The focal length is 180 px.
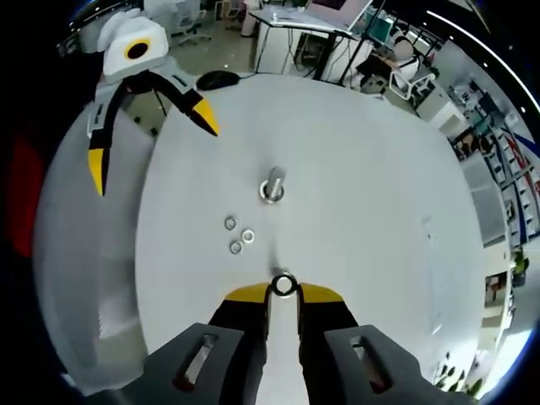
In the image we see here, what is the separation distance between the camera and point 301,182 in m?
0.293

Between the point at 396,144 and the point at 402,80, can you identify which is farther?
the point at 402,80

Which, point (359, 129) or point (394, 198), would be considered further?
point (359, 129)

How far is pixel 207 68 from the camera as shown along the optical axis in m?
1.568

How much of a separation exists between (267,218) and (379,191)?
0.772 feet

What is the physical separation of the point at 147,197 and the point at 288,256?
245 mm

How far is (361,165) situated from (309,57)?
8.043 feet

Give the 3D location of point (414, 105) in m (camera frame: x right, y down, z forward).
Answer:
(2.496, -1.836, 2.130)

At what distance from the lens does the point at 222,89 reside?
1.161ft

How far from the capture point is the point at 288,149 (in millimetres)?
314

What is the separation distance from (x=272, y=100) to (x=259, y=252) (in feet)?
1.078

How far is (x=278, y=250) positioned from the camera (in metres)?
0.247

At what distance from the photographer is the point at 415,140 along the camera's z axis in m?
0.441

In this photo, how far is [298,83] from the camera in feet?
1.348

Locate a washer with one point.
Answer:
(284,284)

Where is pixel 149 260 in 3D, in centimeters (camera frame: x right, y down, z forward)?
(-18.8, 8.0, 20.6)

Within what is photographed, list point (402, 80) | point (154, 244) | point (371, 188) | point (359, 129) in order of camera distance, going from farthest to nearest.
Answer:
point (402, 80), point (359, 129), point (371, 188), point (154, 244)

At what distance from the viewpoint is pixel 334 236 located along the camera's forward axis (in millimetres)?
269
